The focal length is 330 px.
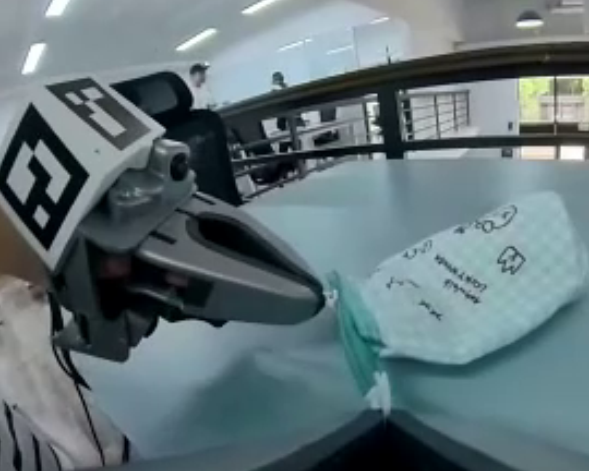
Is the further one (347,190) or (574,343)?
(347,190)

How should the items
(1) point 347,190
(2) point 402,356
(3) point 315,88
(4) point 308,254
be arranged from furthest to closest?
(3) point 315,88 → (1) point 347,190 → (4) point 308,254 → (2) point 402,356

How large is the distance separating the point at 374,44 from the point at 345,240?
534.6 centimetres

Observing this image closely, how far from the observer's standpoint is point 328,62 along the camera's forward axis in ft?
16.873

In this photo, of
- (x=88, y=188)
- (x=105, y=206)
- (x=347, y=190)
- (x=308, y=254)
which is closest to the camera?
(x=88, y=188)

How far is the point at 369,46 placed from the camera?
15.507 ft

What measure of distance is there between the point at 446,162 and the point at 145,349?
2.402 ft

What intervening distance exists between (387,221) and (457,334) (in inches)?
10.92

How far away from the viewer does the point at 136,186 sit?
182mm

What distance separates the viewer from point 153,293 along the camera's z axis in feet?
0.608

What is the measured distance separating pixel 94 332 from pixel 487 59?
2.866 feet

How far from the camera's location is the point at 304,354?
0.765 ft

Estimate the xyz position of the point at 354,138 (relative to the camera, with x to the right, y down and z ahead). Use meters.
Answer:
(0.780, -1.332, 4.365)

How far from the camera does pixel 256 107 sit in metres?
1.194

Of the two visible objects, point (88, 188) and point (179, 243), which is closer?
point (88, 188)

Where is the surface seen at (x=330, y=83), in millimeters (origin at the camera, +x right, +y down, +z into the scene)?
(95, -466, 967)

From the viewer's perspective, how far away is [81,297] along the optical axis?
6.75 inches

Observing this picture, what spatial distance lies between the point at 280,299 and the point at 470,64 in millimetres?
792

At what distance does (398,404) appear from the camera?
167 millimetres

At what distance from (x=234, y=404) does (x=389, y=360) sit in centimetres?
10.5

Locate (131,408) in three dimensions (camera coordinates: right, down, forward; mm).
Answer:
(-123, 122, 224)

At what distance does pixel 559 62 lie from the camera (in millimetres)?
545
